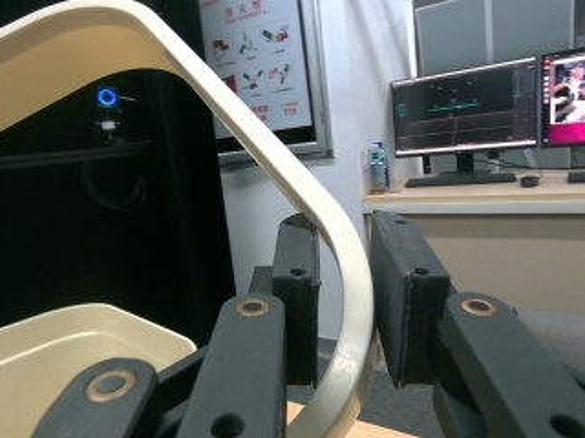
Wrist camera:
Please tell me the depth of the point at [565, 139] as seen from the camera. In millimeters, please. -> Approximately 1448 millimeters
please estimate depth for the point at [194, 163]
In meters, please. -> Approximately 1.664 meters
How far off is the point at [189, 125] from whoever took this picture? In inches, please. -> Approximately 64.1 inches
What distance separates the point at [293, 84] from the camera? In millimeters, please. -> Approximately 1576 millimeters
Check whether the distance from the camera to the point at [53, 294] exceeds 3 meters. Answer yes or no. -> No
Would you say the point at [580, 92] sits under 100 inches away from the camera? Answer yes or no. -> Yes
